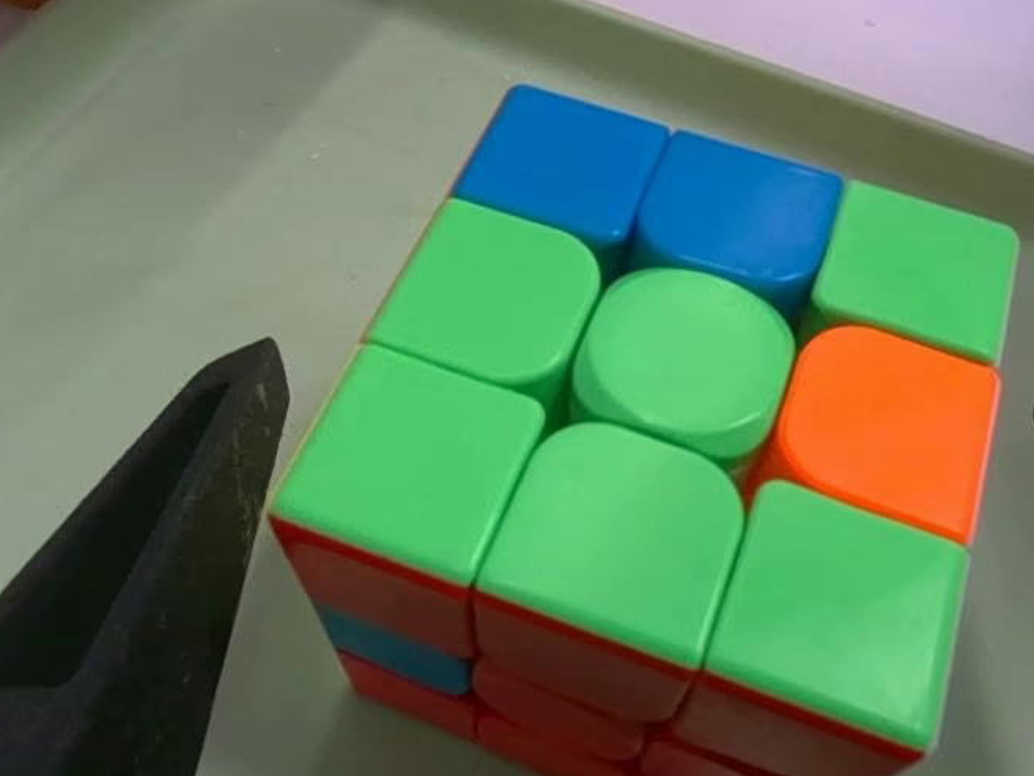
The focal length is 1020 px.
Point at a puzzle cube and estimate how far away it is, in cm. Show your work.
Pixel: (622, 509)
Endpoints: (340, 380), (965, 569)
Size in the image = √((965 − 340)² + (569 − 380)²) = 653 px
Real size ≈ 5.4 cm
Distance = focal length × real size / size in the image = 1020 × 5.4 / 653 = 8.4 cm
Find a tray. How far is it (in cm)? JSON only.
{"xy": [153, 197], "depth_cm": 17.3}
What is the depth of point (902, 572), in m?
0.08
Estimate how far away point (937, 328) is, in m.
0.09
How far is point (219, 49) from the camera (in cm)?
19.1
